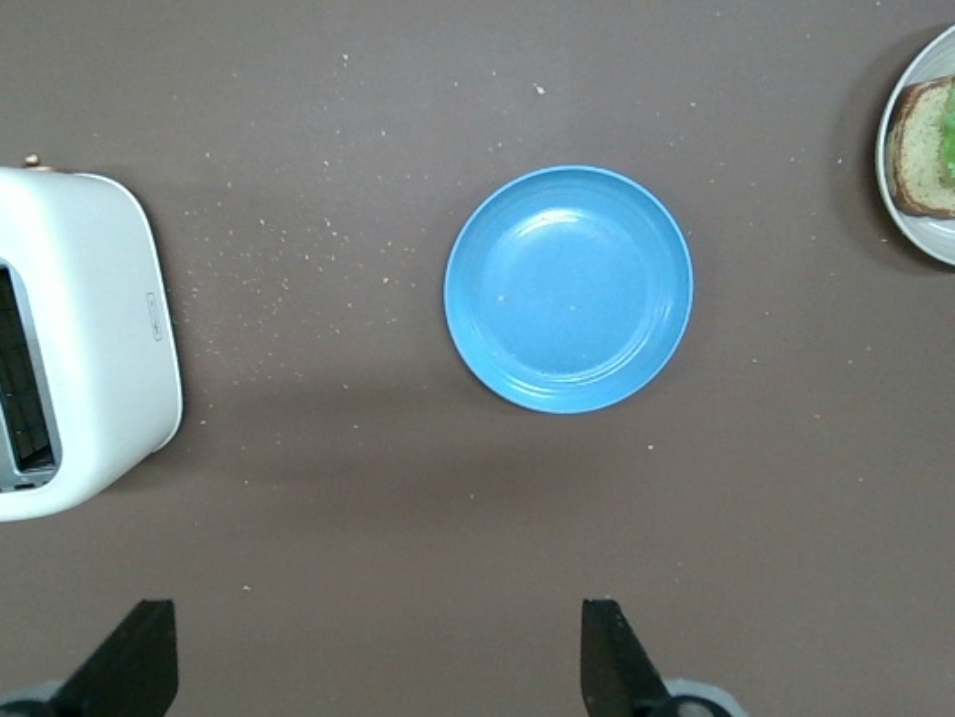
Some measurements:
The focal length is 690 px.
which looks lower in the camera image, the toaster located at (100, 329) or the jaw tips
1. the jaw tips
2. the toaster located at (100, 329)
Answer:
1
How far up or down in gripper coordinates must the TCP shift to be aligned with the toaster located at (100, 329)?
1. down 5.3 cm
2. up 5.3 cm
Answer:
2
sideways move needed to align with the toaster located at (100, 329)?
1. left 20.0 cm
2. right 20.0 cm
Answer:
1
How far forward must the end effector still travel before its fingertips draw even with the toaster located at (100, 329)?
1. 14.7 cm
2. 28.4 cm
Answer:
2
